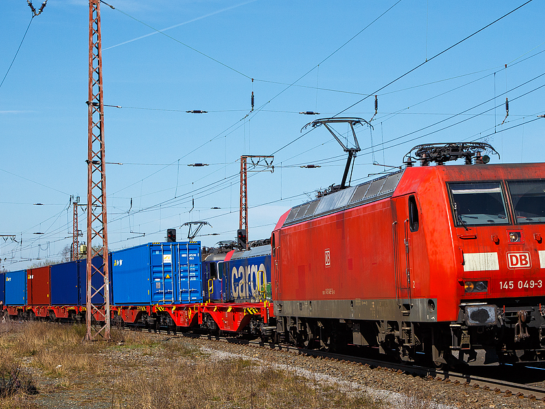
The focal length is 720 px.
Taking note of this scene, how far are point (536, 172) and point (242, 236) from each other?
19.6 meters

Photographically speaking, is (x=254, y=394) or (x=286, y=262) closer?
(x=254, y=394)

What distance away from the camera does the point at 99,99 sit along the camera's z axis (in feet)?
77.4

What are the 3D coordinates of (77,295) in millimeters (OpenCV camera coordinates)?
(-10053, 4691, 37754)

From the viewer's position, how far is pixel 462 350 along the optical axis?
1204 centimetres

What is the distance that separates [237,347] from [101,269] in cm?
1496

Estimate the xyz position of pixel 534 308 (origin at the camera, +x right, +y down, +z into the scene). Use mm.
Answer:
(4369, 1727, 11802)

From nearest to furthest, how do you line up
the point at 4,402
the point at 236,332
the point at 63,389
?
the point at 4,402 < the point at 63,389 < the point at 236,332

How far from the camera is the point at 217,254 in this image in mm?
31279

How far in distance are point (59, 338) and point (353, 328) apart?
1313cm

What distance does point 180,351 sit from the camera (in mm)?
21643

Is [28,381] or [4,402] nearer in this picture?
[4,402]

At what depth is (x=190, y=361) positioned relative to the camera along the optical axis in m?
18.8

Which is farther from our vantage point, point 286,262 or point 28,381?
point 286,262

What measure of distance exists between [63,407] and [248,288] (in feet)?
46.3

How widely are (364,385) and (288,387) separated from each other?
1.48 metres

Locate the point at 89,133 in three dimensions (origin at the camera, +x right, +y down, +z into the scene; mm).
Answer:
(-5862, -2267, 23522)

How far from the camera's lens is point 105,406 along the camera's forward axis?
1203 centimetres

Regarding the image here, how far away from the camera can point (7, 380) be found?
15.0 metres

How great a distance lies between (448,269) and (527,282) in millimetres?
1398

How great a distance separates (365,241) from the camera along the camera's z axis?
14816mm

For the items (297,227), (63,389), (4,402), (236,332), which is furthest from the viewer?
(236,332)

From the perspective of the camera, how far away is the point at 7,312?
5087 cm
